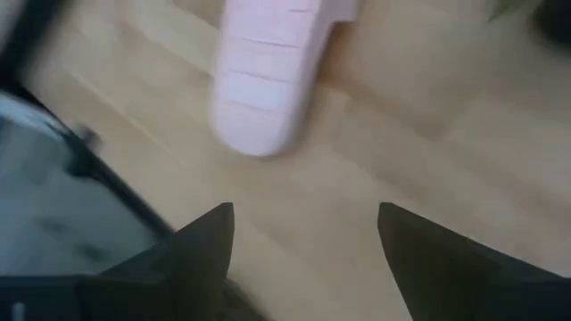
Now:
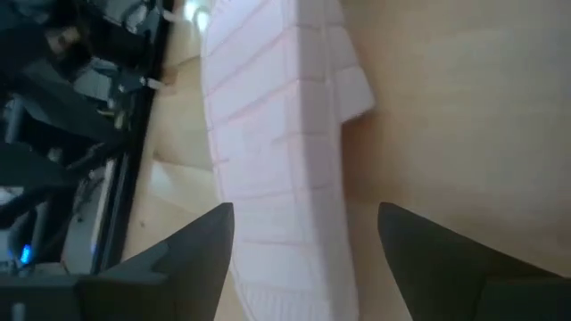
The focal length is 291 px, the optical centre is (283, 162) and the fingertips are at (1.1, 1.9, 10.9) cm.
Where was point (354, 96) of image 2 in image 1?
[346, 7]
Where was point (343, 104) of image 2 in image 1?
[339, 8]
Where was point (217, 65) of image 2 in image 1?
out of view
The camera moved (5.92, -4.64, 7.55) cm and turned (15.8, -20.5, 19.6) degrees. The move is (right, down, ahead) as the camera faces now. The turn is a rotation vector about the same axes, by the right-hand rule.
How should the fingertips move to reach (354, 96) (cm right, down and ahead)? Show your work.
Match in image 1: (346, 7)
Lens distortion: small
Corrected for the turn = (346, 7) rotated by (-15.8, 20.5, -19.6) degrees = (407, 58)
Parallax in x = 407 - 354 = 53 px
Pixels from centre = 407 - 283 = 124 px
Depth = (focal length * move right - pixels from centre * move ahead) / parallax = (291 * 5.92 - 124 * 7.55) / 53 = (1722.72 - 936.2) / 53 = 786.52 / 53 = 14.8 cm
Right of the camera = (x - centre x) * depth / focal length = (354 - 283) * 14.8 / 291 = 3.6 cm
Down from the camera = (y - centre y) * depth / focal length = (96 - 162) * 14.8 / 291 = -3.4 cm
Offset = (right, down, depth) - fingertips = (3.6, -3.4, 14.8) - (1.1, 1.9, 10.9) = (2.5, -5.3, 3.9) cm
If I closed now, would that point be between the fingertips? no
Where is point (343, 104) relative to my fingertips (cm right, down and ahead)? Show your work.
Match in image 1: (339, 8)
Lens distortion: small
Corrected for the turn = (339, 8) rotated by (-15.8, 20.5, -19.6) degrees = (400, 62)
Parallax in x = 400 - 343 = 57 px
Pixels from centre = 400 - 283 = 117 px
Depth = (focal length * move right - pixels from centre * move ahead) / parallax = (291 * 5.92 - 117 * 7.55) / 57 = (1722.72 - 883.35) / 57 = 839.37 / 57 = 14.7 cm
Right of the camera = (x - centre x) * depth / focal length = (343 - 283) * 14.7 / 291 = 3.0 cm
Down from the camera = (y - centre y) * depth / focal length = (104 - 162) * 14.7 / 291 = -2.9 cm
Offset = (right, down, depth) - fingertips = (3.0, -2.9, 14.7) - (1.1, 1.9, 10.9) = (1.9, -4.8, 3.8) cm
If I closed now, would that point be between the fingertips? no
